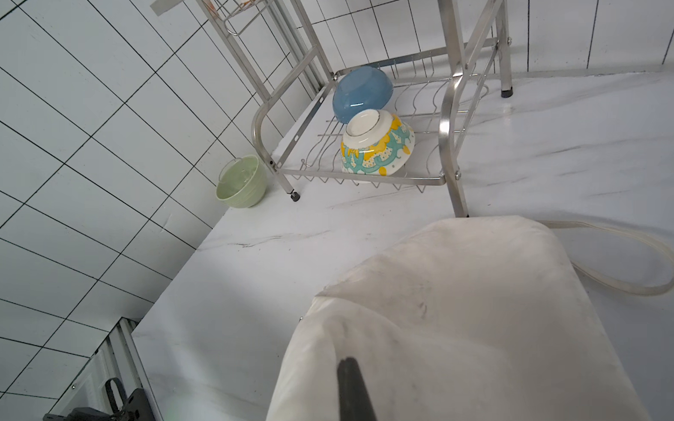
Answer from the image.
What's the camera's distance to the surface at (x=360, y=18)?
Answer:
About 59.1 centimeters from the camera.
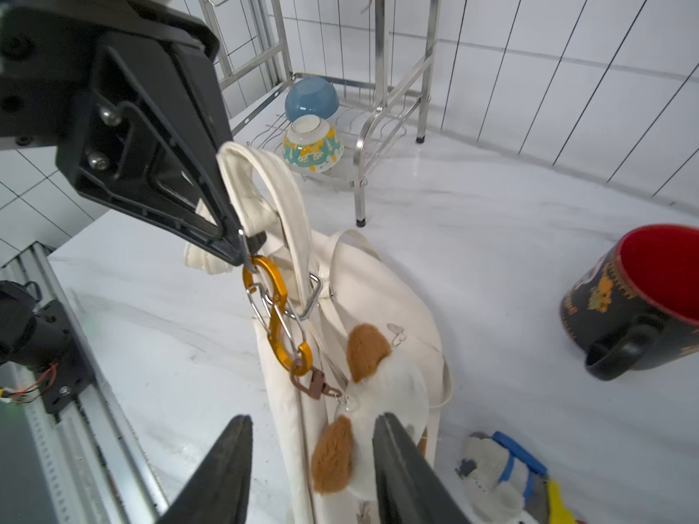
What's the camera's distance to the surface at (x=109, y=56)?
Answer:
About 8.7 centimeters from the camera.
